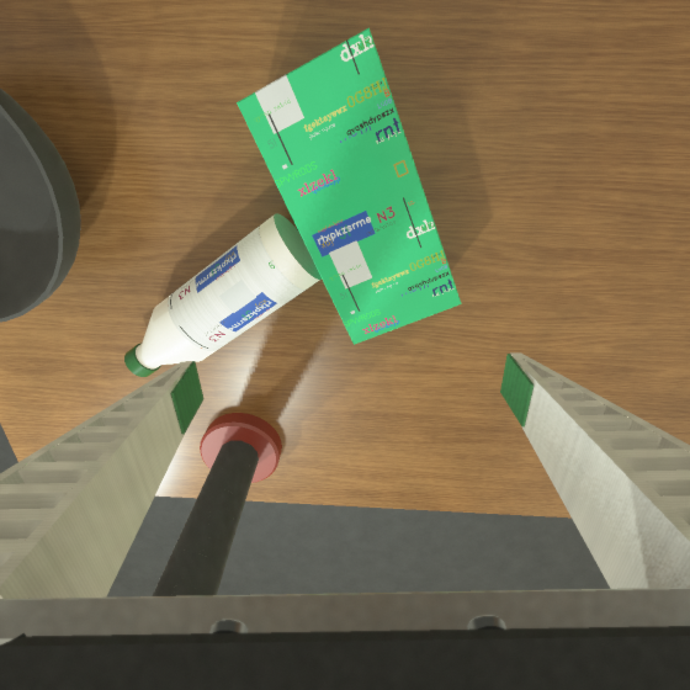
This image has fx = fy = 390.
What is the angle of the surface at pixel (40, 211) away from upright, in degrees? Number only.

90

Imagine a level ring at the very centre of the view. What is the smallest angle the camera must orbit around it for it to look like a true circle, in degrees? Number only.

27

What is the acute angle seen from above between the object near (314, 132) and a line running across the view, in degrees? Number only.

66

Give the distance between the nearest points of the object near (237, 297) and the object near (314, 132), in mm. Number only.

7

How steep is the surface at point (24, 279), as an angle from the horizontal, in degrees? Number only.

49

